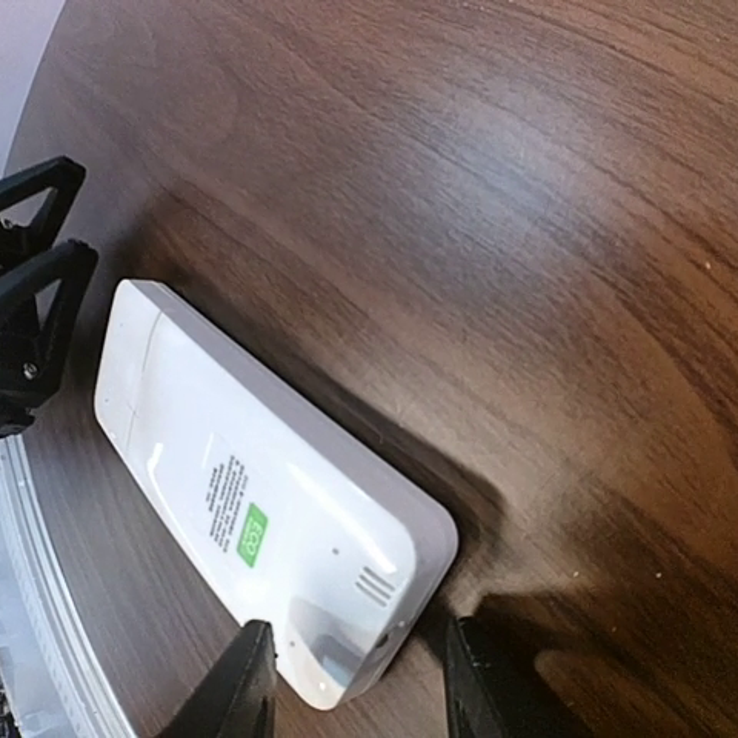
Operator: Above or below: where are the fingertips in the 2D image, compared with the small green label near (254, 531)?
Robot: Below
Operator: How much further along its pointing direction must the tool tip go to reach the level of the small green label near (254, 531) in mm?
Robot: 23 mm
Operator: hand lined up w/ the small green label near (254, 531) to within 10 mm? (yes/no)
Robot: No
